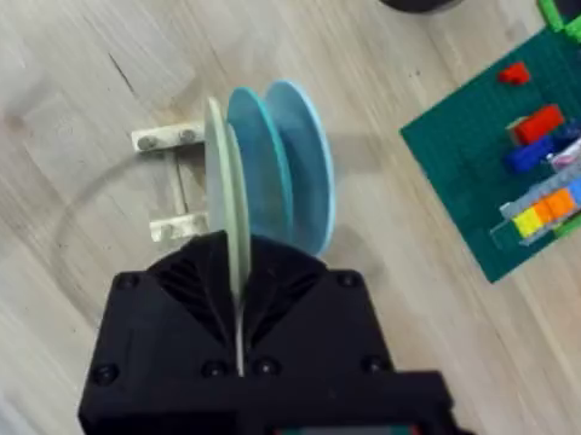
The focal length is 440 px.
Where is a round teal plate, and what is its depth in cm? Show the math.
Pixel: (292, 108)
Opposite edges: (290, 82), (321, 252)
Size in pixels = sqrt((321 - 290)^2 + (252 - 82)^2) = 173 px
True size: about 9.9 cm
Distance from the camera = focal length * true size / size in pixels = 440 * 9.9 / 173 = 25.2 cm
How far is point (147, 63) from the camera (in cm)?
32.6
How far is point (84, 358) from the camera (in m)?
0.36
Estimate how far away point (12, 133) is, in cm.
32.4
